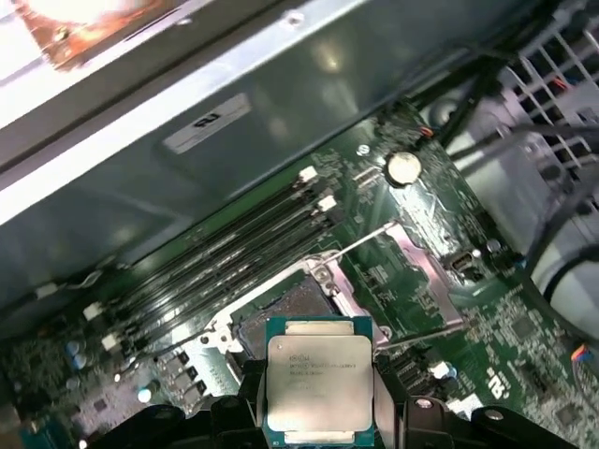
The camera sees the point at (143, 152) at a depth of 11.5 centimetres.
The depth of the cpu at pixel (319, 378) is 15.0 centimetres.
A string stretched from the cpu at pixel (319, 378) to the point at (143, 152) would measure 10.7 centimetres.
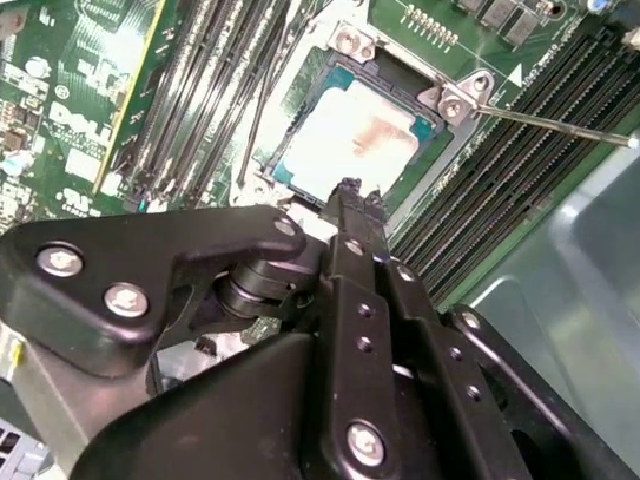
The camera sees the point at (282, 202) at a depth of 20.3 centimetres.
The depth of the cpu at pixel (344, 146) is 18.4 centimetres.
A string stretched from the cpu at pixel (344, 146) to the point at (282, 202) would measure 3.8 centimetres.
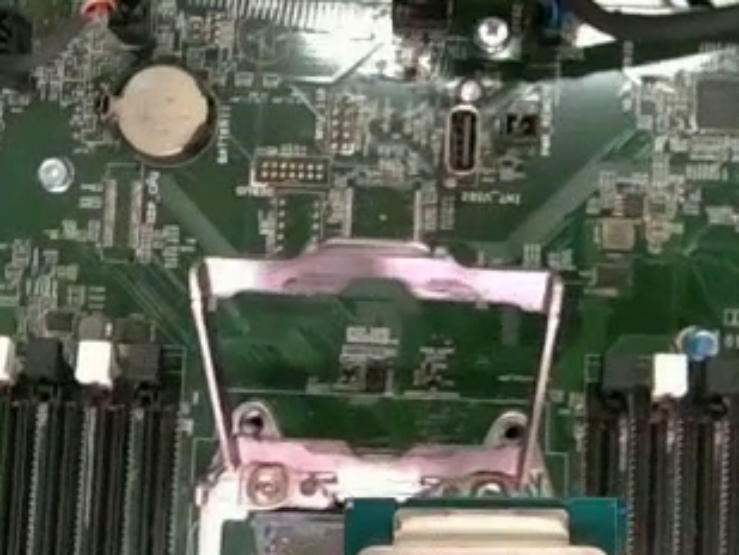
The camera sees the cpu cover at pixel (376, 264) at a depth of 20.7 centimetres.
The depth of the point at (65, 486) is 20.4 centimetres.
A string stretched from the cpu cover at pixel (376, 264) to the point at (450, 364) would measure 2.7 centimetres.
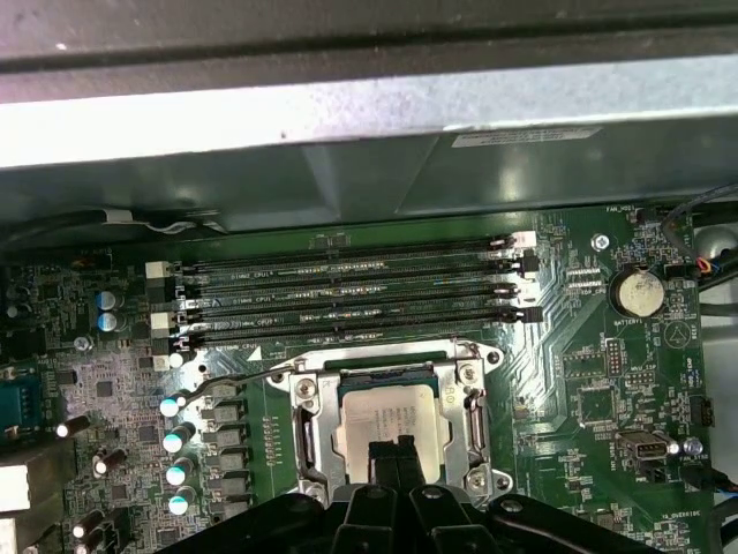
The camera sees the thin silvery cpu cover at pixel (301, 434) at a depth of 19.5 centimetres.
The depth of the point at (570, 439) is 20.2 centimetres.
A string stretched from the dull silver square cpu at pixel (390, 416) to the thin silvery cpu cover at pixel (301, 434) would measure 3.9 centimetres.
